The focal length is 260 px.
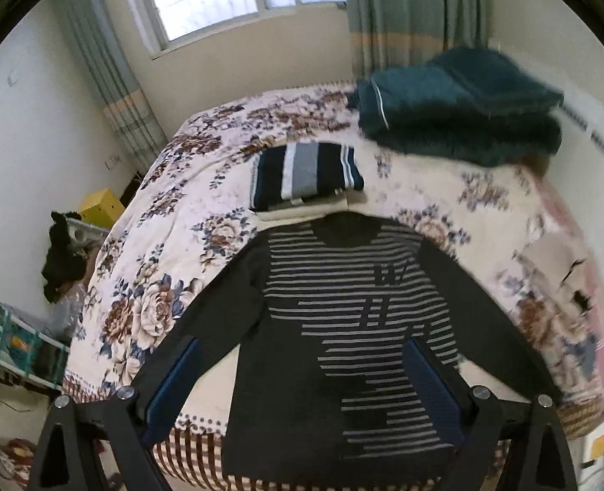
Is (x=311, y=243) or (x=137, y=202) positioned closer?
(x=311, y=243)

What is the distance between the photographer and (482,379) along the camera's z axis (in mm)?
372

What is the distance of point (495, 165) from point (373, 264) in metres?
0.65

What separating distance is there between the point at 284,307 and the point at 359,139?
0.68 metres

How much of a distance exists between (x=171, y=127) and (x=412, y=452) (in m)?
2.23

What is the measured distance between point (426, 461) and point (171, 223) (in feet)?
3.07

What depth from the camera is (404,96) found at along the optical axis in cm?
71.0

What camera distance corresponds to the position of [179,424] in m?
0.40

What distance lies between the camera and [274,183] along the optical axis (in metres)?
0.68

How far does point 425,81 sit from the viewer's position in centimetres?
71.0

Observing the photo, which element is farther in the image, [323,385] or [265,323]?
[265,323]

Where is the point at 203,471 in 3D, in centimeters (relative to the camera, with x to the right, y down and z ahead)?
(-20.1, 45.0, 34.1)

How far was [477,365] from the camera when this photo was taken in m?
0.39

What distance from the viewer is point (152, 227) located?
78.6 centimetres

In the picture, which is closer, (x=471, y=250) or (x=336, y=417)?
(x=336, y=417)

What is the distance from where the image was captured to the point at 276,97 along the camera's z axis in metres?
1.22

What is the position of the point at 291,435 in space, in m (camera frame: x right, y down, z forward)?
(-0.019, 0.343, 0.375)

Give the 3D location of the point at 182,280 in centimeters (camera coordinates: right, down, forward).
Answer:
(-31.8, 8.9, 63.2)

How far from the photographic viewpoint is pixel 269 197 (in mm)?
669

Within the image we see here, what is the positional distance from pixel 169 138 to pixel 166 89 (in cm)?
43.1

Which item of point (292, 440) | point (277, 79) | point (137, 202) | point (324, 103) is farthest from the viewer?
point (277, 79)

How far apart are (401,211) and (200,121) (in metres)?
1.17

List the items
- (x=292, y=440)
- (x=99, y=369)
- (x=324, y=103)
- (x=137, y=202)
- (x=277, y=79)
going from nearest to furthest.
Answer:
(x=292, y=440) < (x=99, y=369) < (x=137, y=202) < (x=324, y=103) < (x=277, y=79)
